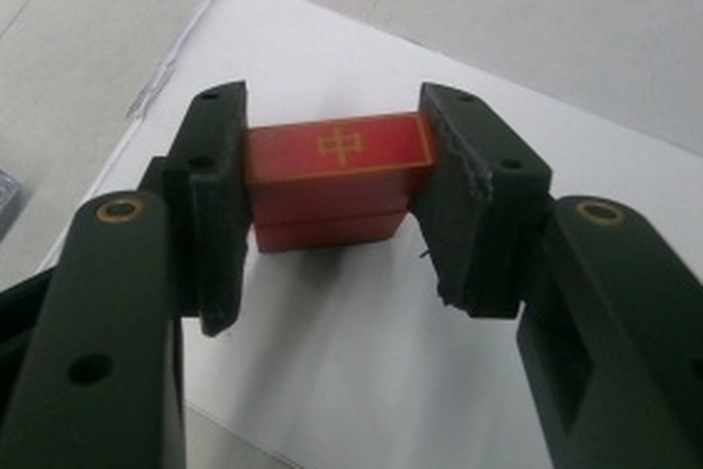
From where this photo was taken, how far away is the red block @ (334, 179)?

It's about 9.9 centimetres away.

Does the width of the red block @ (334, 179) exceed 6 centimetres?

No.

